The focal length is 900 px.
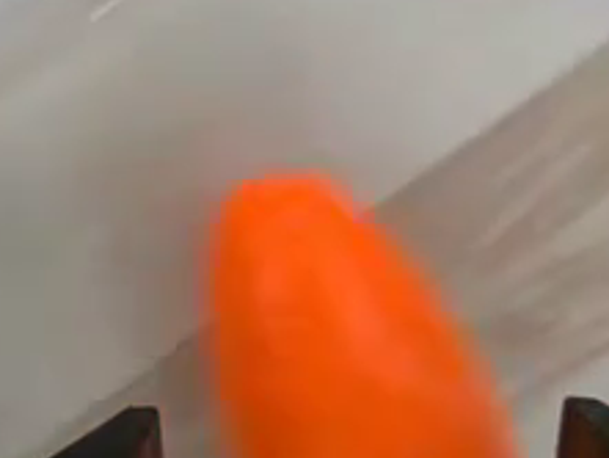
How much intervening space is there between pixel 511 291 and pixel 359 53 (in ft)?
0.15

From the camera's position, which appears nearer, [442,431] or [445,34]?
[442,431]

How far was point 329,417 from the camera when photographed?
4.07 inches

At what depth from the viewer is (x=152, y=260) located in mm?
129

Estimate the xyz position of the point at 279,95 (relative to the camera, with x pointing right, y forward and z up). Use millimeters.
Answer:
(-4, 130, 19)

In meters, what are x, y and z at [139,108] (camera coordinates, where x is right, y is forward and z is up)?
(-0.023, 0.125, 0.017)

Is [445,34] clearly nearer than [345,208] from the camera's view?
No

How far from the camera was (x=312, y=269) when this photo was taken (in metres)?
0.10

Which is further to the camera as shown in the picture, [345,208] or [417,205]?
[417,205]

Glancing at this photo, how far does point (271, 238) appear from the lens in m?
0.11

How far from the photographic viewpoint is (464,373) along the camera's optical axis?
11.1cm

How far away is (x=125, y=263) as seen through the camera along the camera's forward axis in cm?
12.8

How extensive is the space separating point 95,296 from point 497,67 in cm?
6.9

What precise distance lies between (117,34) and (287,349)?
0.05m

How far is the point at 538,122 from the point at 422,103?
0.78 inches

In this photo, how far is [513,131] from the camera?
0.464 feet

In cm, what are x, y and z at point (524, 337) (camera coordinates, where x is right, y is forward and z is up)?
(3.7, 14.9, -1.8)

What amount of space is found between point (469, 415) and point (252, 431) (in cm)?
2.7

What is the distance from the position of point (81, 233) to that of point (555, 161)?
0.245 ft

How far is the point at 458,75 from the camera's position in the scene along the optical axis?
0.14 meters

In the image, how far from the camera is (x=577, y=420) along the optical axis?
101mm
